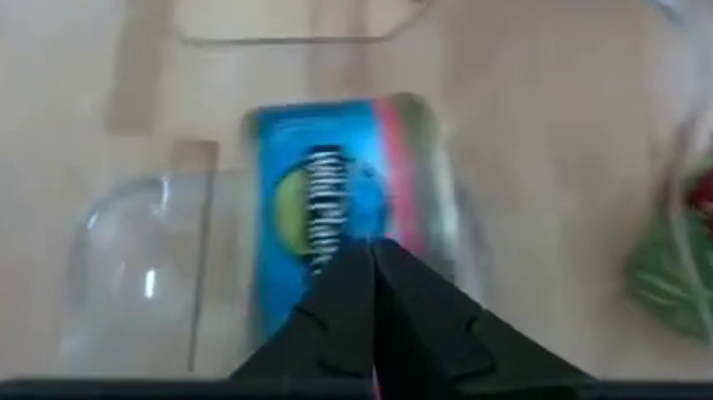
Can you tell how far the spot at pixel (607,121) is from the camera in m? Number only. 0.241
From where this photo was taken, how far away is the spot at pixel (42,161) in m? Number only. 0.193
What is the depth separation between the can near (341,219) and the spot at pixel (565,18), the farther of the two in m? Number only. 0.137
Please tell me the depth of the spot at pixel (500,98) as seen from the camera. [m] Number only. 0.235
camera distance: the spot at pixel (474,208) less than the spot at pixel (448,357)? True or false? false
Report the point-to-point distance between the spot at pixel (448,357) and the can near (341,219). [m] Number only. 0.055
